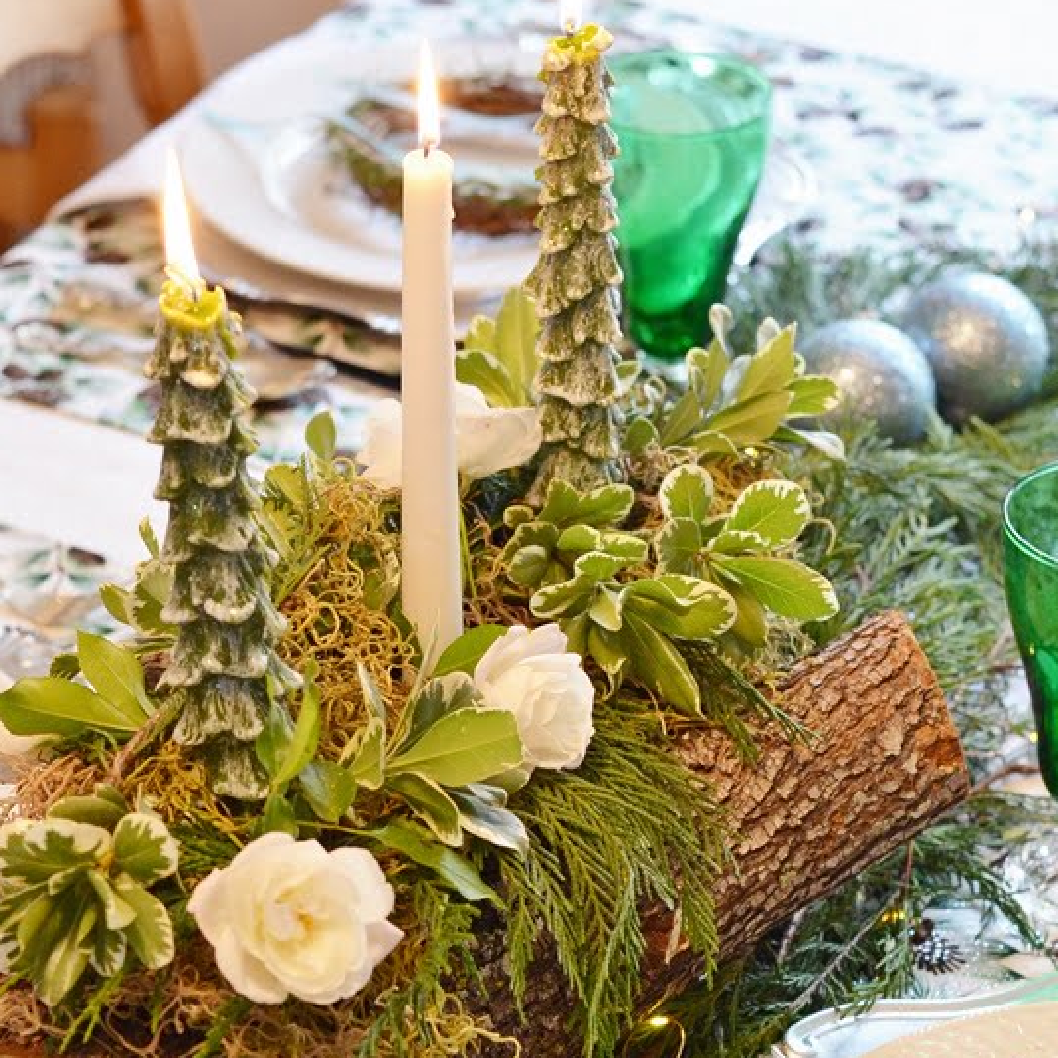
Query: What is the Euclidean distance between the green tree-shaped candle at 214,539 and the small greenery wreath at 391,137? (in metres) Return JSON.
Result: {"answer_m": 0.73}
Query: Compare the depth of the silver ornament ball at 979,341 and the green tree-shaped candle at 214,539. Which is farther? Return JSON.
Result: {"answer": "silver ornament ball"}
Query: When you look at this photo, can you tell me which of the two, the small greenery wreath at 391,137 or pixel 508,528, is positioned farther away from the camera that took it? Return JSON.
Result: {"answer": "small greenery wreath at 391,137"}
Query: Which is farther away in this picture, pixel 365,726 or pixel 1047,199? Return JSON.
Result: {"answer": "pixel 1047,199"}
